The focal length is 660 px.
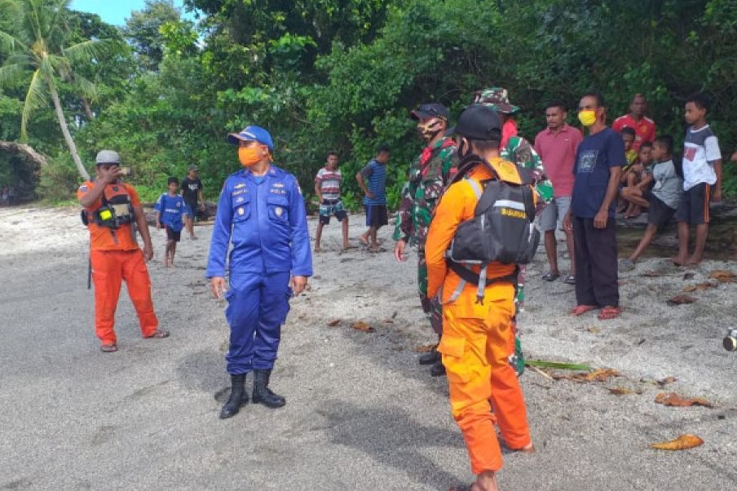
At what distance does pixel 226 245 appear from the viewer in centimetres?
460

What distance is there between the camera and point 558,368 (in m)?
4.79

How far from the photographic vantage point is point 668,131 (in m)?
10.2

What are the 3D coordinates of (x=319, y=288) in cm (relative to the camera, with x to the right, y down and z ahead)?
(-61, 54, 834)

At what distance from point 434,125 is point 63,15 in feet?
111

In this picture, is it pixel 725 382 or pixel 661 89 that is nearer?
pixel 725 382

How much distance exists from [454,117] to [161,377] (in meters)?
9.66

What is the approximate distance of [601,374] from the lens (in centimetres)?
453

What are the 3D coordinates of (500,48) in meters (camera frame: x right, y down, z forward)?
(2.61, -3.87, 13.09)

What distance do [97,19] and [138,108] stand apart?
1799cm

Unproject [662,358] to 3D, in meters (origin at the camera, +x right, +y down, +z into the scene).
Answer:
(2.13, 0.82, 4.73)

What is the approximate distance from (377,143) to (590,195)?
956 centimetres

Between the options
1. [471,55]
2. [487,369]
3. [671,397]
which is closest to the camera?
[487,369]

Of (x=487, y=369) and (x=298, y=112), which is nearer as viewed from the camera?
(x=487, y=369)

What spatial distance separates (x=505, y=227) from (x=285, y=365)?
2989mm

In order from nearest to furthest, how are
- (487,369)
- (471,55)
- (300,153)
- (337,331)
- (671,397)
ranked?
1. (487,369)
2. (671,397)
3. (337,331)
4. (471,55)
5. (300,153)

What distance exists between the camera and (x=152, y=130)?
24.2m

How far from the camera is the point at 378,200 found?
1036 cm

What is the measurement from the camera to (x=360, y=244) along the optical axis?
11211mm

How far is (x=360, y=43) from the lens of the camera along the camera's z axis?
16.5 meters

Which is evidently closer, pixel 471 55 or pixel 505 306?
pixel 505 306

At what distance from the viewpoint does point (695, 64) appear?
387 inches

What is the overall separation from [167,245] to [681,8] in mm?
8815
